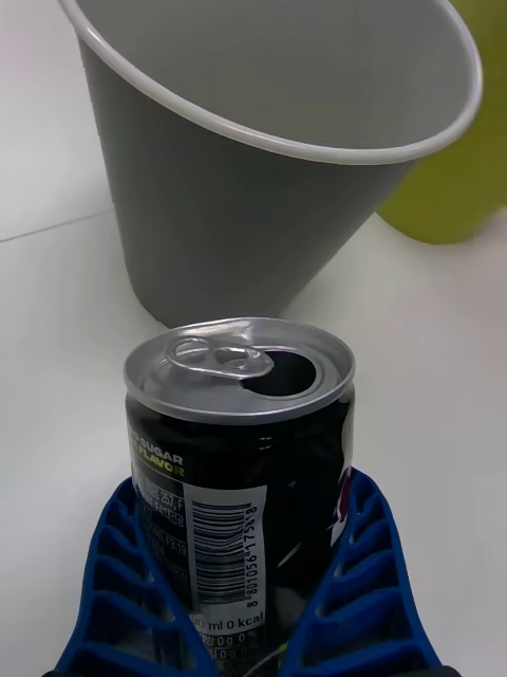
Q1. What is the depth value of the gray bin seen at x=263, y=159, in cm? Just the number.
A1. 16.2

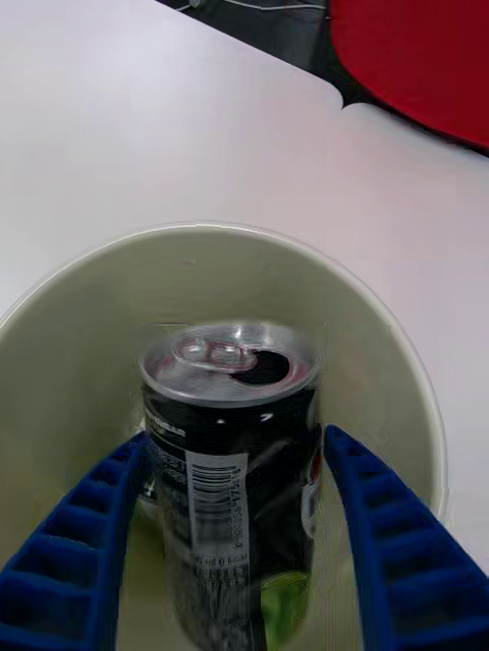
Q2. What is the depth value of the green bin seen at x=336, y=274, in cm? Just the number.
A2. 19.2

